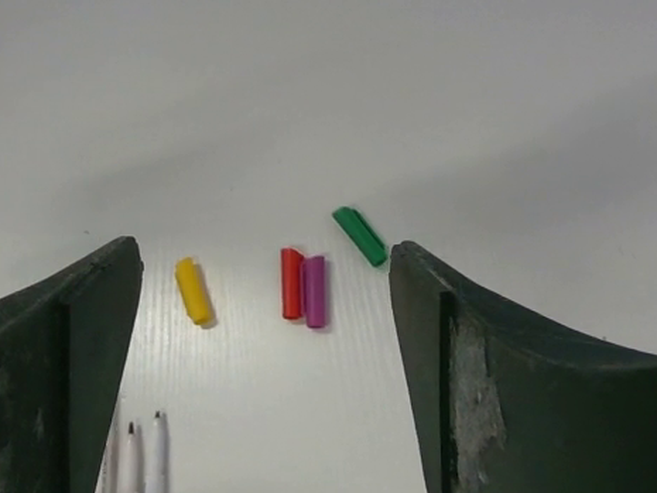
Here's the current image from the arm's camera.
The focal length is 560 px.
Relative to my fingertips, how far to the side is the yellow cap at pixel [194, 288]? Left 5.4 cm
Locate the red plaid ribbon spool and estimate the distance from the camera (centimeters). I can't see the red plaid ribbon spool here.
